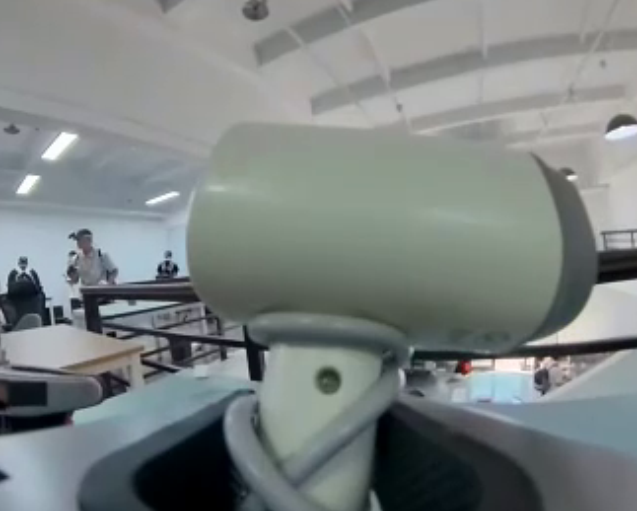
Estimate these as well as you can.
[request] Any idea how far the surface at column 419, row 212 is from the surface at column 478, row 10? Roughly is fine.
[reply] 4.5 m.
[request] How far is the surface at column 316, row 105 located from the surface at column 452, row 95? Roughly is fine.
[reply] 2.5 m.
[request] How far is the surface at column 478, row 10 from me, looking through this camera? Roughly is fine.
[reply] 2.8 m.
